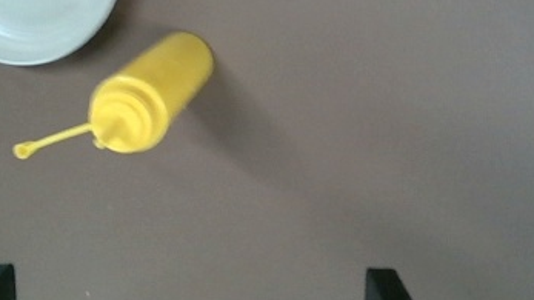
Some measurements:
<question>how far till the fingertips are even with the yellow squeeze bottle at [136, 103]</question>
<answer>approximately 17.9 centimeters</answer>
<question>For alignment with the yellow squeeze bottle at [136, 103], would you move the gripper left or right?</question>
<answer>left</answer>
